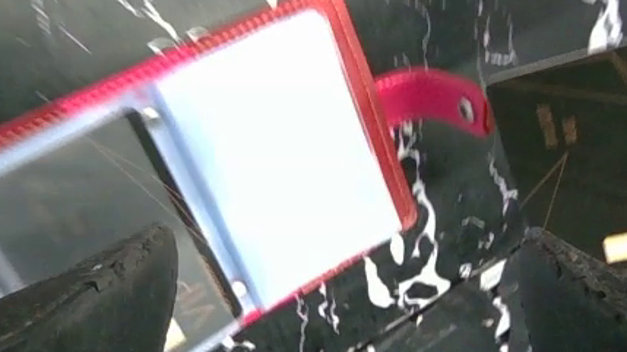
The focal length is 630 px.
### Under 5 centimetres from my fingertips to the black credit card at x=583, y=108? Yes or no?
no

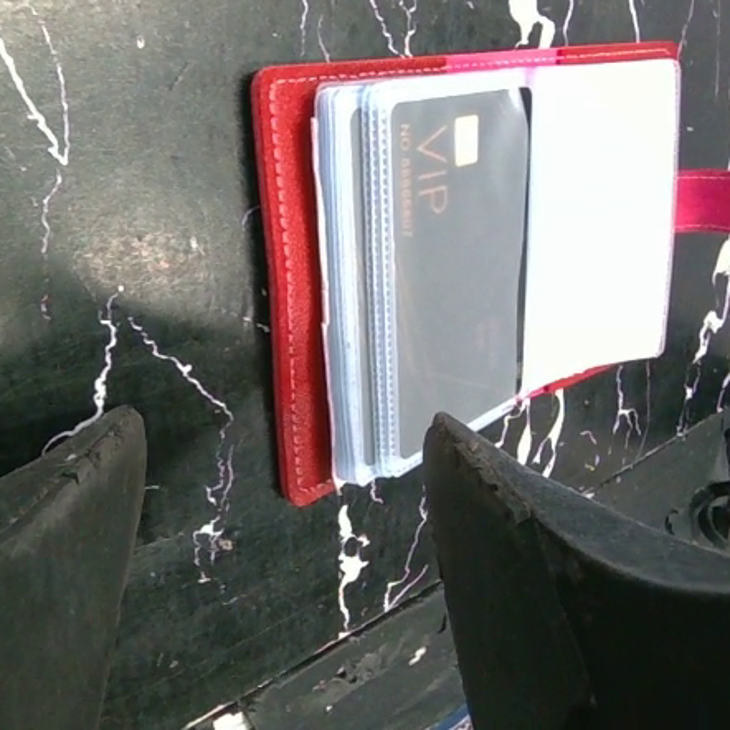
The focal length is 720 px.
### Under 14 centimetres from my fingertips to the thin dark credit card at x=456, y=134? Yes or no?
yes

